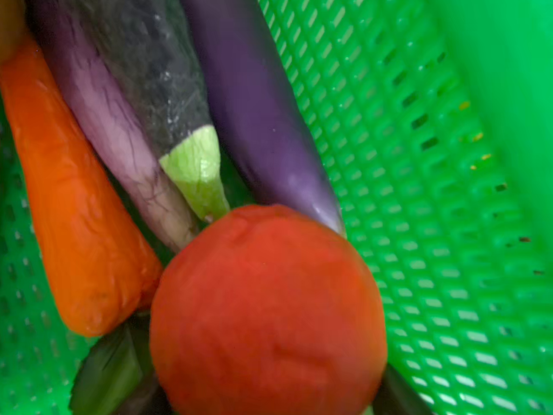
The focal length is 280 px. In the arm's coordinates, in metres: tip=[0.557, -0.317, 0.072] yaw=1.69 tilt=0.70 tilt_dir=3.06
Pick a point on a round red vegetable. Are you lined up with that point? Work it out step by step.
Round red vegetable: pixel (268, 329)
Spot straight below the gripper: (271, 381)
Gap right in the picture ≈ -0.007 m
Gap up in the picture ≈ 0.020 m
Picture right, in the arm's axes = (cos(yaw), sin(yaw)) = (cos(1.69), sin(1.69)) = (-0.119, 0.993)
Picture up, in the arm's axes = (-sin(yaw), cos(yaw)) = (-0.993, -0.119)
Move = gap right · picture right + gap up · picture up = -0.007 · (-0.119, 0.993) + 0.020 · (-0.993, -0.119) = (-0.019, -0.009) m
Target = tip + move = (0.557, -0.317) + (-0.019, -0.009) = (0.538, -0.326) m
Length of the move = √((-0.019)² + (-0.009)²) = 0.021 m
Lined up (within 0.02 m)? 0.021 ≥ 0.02, so no
